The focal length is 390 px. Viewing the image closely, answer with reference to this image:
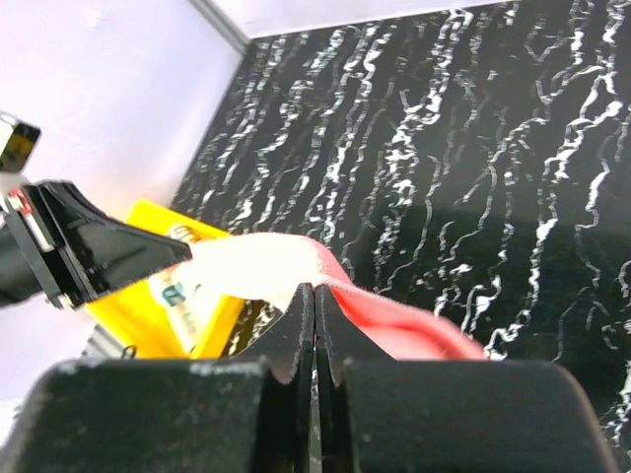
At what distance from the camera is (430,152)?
0.550 metres

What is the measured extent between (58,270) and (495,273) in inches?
17.08

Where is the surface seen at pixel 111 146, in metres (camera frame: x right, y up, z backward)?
(-0.424, 0.193, -0.783)

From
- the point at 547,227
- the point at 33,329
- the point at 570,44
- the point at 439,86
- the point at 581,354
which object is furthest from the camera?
the point at 33,329

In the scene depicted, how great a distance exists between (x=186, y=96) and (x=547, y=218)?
77.4 centimetres

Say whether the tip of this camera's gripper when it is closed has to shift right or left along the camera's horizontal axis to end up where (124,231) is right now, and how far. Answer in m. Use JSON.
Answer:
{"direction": "left", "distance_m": 0.159}

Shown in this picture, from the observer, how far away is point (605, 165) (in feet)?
1.395

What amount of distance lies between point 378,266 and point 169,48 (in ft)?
2.190

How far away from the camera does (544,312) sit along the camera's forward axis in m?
0.407

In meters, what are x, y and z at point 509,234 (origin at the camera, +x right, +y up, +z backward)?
(0.225, 0.008, -0.455)

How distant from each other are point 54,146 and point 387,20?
0.655 metres

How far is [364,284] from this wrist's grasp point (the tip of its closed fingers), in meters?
0.392

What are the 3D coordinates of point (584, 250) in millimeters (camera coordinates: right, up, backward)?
(283, -11, -408)

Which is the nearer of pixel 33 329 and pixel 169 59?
pixel 33 329

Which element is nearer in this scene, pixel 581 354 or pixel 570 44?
pixel 581 354

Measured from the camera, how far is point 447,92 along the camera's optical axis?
570 mm

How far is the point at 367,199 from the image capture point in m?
0.580

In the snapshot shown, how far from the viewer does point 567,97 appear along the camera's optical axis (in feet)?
1.556

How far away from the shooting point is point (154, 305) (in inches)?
29.55

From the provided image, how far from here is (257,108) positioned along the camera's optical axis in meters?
0.806

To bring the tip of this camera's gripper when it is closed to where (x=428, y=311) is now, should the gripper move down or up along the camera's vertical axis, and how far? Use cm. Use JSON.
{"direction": "down", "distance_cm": 6.8}

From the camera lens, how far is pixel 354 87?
26.65 inches

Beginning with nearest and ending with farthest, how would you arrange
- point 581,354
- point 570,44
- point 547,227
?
point 581,354 < point 547,227 < point 570,44

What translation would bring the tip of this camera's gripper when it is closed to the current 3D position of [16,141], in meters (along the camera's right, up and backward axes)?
(-0.229, 0.095, -0.141)

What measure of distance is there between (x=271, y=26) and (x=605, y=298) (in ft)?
2.665

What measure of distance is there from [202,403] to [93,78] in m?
0.876
